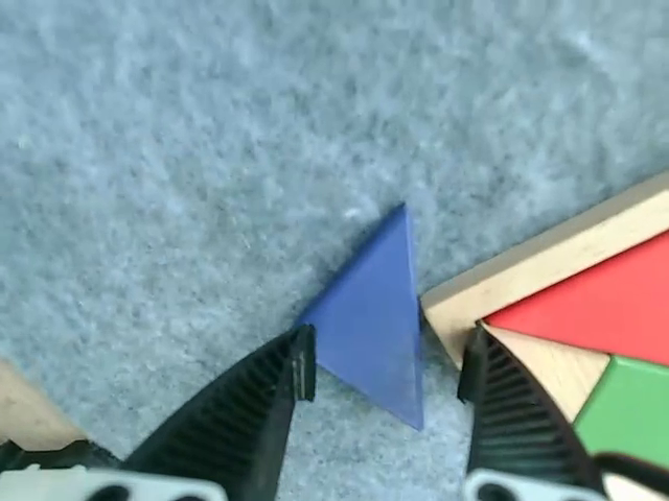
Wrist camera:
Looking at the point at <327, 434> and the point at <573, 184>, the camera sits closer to the point at <573, 184>.
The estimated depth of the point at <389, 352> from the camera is 4.8 in.
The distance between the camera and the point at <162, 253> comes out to 4.7 in.
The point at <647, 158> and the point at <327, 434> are 4.5 in apart.
